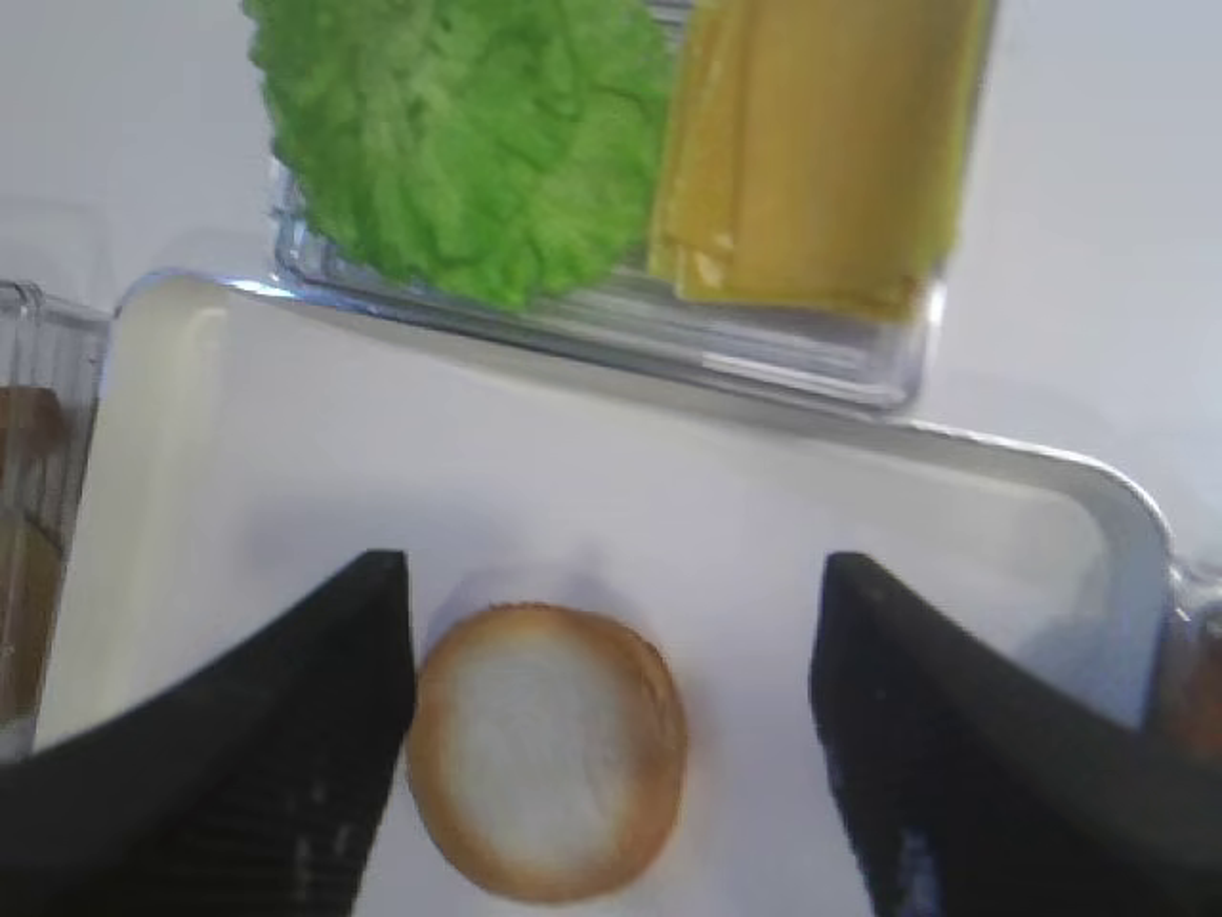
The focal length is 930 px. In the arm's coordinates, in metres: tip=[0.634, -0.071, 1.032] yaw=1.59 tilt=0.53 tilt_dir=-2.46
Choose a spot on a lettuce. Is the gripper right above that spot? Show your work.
Lettuce: at (468, 144)
Spot straight below the gripper: (810, 526)
Error right in the image ~ -0.100 m
Error up in the image ~ 0.119 m
Image right, in the arm's axes = (cos(yaw), sin(yaw)) = (cos(1.59), sin(1.59)) = (-0.019, 1.000)
Image up, in the arm's axes = (-sin(yaw), cos(yaw)) = (-1.000, -0.019)
Move = error right * image right + error up * image up = -0.100 * (-0.019, 1.000) + 0.119 * (-1.000, -0.019) = (-0.117, -0.102) m
Goal = tip + move = (0.634, -0.071) + (-0.117, -0.102) = (0.517, -0.173) m
Length of the move = sqrt((-0.117)**2 + (-0.102)**2) = 0.155 m
Lined up (within 0.02 m)? 0.155 >= 0.02, so no
